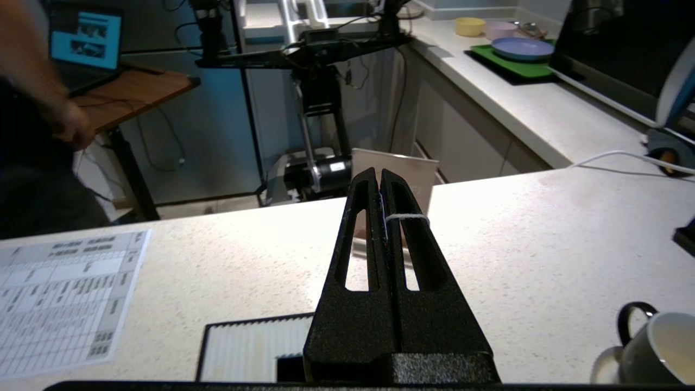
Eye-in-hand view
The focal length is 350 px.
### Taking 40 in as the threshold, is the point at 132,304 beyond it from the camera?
no

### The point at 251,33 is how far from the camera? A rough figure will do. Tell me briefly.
Around 59 in.

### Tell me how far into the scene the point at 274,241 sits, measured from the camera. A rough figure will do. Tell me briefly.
About 21 in.

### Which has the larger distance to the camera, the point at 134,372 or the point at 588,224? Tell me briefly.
The point at 588,224 is deeper.

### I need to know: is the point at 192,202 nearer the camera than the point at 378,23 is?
no

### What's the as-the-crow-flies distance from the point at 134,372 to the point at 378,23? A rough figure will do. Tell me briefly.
It's about 54 in.

